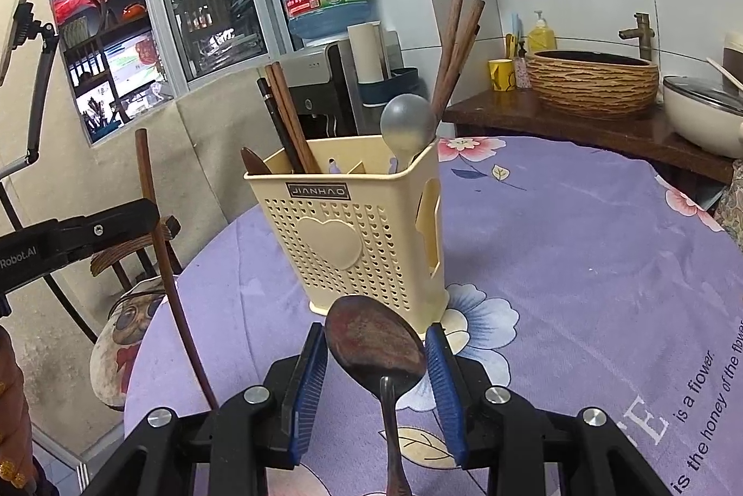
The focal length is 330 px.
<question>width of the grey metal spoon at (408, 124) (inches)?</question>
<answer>1.5 inches</answer>
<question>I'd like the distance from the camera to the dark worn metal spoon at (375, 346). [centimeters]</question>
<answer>11.5 centimeters</answer>
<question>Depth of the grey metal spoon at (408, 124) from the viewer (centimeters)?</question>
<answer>20.2 centimeters</answer>
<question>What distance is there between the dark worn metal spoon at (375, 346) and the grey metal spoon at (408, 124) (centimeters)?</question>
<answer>14.4 centimeters</answer>
